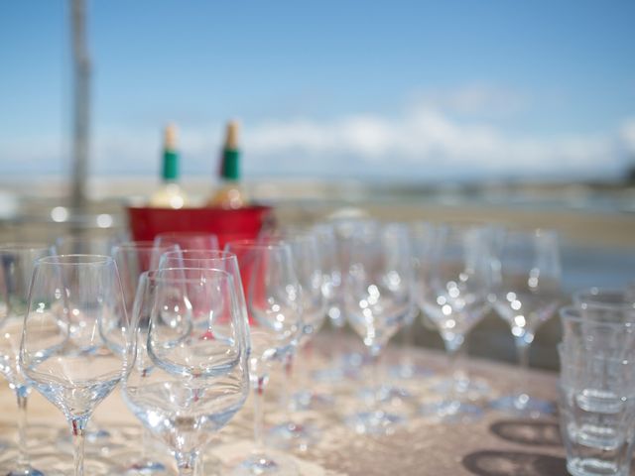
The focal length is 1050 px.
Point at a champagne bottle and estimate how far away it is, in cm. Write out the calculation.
Pixel: (229, 174)
Edges: (228, 207), (232, 121)
Size in pixels = √((232 - 228)² + (207 - 121)²) = 86 px
Physical size ≈ 12.1 cm
Depth = focal length · physical size / size in pixels = 1050 · 12.1 / 86 = 147.7 cm
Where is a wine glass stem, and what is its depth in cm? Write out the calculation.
Pixel: (22, 428)
Edges: (22, 386), (23, 470)
Size in pixels = √((23 - 22)² + (470 - 386)²) = 84 px
Physical size ≈ 8.6 cm
Depth = focal length · physical size / size in pixels = 1050 · 8.6 / 84 = 107.5 cm
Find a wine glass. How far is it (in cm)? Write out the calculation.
Pixel: (132, 283)
Edges: (136, 241), (146, 473)
Size in pixels = √((146 - 136)² + (473 - 241)²) = 232 px
Physical size ≈ 25.7 cm
Depth = focal length · physical size / size in pixels = 1050 · 25.7 / 232 = 116.3 cm
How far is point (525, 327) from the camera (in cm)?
134.6
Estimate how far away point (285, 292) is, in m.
1.110
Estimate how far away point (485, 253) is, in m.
1.315
